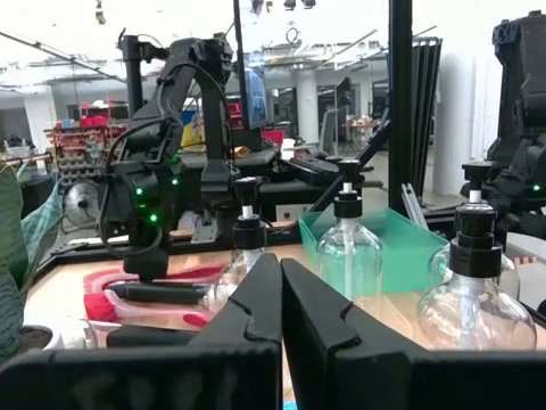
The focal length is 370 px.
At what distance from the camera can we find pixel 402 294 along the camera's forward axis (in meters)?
0.548

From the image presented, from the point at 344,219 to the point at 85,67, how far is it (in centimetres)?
471.6

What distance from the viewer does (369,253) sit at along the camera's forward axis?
39.3cm

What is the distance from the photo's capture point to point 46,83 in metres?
4.248

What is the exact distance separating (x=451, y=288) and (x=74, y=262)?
2.617ft

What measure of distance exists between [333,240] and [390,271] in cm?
17.9

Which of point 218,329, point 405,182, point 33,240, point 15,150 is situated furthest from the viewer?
point 15,150

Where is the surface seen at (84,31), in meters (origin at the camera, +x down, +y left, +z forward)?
(-1.977, 2.145, 4.051)

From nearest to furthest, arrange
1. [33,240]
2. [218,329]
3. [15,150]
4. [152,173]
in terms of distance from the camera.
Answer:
[218,329], [33,240], [152,173], [15,150]

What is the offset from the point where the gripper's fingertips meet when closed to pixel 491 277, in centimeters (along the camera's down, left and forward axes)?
(2.9, -14.5, 14.8)

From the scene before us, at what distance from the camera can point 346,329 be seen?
0.215 feet

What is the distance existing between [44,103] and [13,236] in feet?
16.221

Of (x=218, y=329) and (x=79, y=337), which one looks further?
(x=79, y=337)

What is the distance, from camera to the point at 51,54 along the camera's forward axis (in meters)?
4.101

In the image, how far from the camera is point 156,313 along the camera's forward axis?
0.471 metres

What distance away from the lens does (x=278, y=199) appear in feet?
3.454

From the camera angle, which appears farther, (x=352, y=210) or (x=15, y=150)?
(x=15, y=150)

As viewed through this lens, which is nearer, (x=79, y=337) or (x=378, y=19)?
(x=79, y=337)

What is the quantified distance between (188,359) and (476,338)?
26.6 centimetres

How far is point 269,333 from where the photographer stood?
63mm

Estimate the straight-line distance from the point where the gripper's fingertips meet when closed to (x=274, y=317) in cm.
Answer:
4.1

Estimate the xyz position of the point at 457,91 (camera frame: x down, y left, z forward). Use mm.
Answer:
(-1066, -1735, 3572)

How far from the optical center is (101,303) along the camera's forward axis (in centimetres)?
50.1

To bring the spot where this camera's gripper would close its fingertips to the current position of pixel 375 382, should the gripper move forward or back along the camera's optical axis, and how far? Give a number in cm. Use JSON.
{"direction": "back", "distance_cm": 6.4}

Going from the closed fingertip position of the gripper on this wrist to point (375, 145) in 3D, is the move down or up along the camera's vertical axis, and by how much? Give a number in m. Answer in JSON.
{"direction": "up", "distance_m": 0.144}

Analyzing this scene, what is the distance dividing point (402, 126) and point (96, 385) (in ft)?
2.634

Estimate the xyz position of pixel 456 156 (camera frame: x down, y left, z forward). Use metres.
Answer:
(-0.466, -1.767, 3.660)
